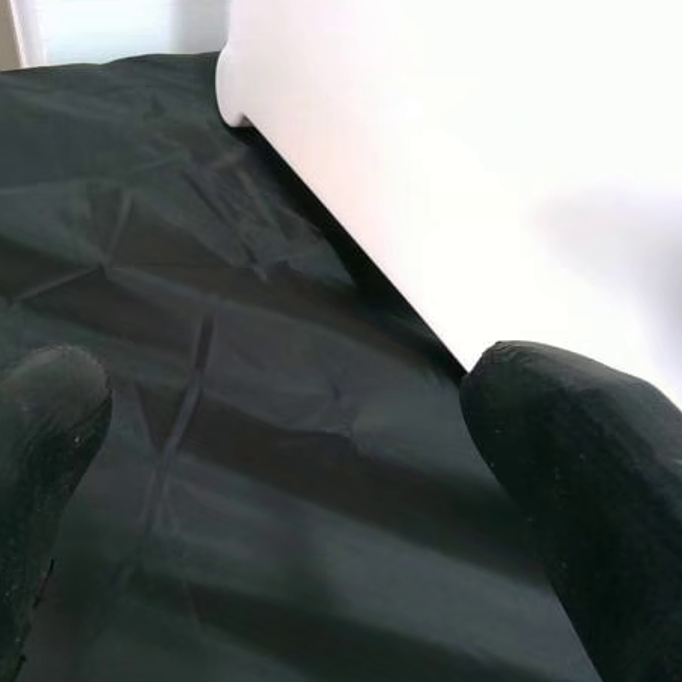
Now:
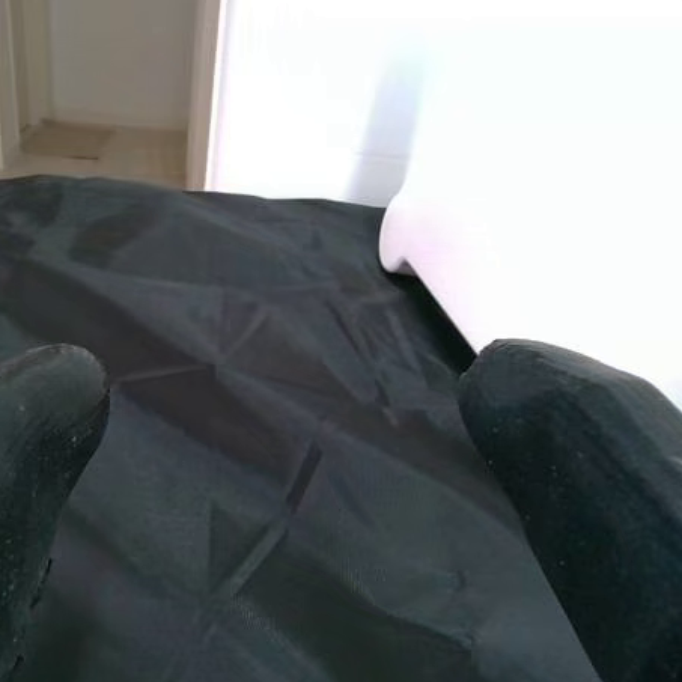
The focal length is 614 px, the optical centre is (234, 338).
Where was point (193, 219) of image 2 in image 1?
[27, 106]
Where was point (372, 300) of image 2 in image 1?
[223, 163]
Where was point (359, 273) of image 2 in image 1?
[204, 134]
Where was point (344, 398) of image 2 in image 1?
[219, 266]
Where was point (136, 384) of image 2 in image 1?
[36, 299]
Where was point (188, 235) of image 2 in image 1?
[30, 128]
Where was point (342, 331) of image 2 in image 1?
[203, 202]
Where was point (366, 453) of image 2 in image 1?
[248, 311]
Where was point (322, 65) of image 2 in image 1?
out of view
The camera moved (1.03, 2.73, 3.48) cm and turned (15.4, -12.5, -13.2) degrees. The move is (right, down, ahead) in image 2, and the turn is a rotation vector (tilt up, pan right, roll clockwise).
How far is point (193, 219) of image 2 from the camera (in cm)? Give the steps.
Same point in image 1: (27, 106)
Lens distortion: small
With the camera's turn undone = (27, 106) rotated by (-15.4, 12.5, 13.2) degrees = (210, 264)
Shift in y = 264 − 219 = 45 px
Pixels from centre = 264 − 338 = -74 px
Depth = (focal length × move down − pixels from centre × move ahead) / shift = (614 × 2.73 − (-74) × 3.48) / 45 = (1676.22 − (-257.52)) / 45 = 1933.74 / 45 = 43.0 cm
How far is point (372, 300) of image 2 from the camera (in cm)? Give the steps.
Same point in image 1: (223, 163)
Lens distortion: small
With the camera's turn undone = (223, 163) rotated by (-15.4, 12.5, 13.2) degrees = (377, 347)
Shift in y = 347 − 300 = 47 px
Pixels from centre = 347 − 338 = 9 px
Depth = (focal length × move down − pixels from centre × move ahead) / shift = (614 × 2.73 − 9 × 3.48) / 47 = (1676.22 − 31.32) / 47 = 1644.9 / 47 = 35.0 cm
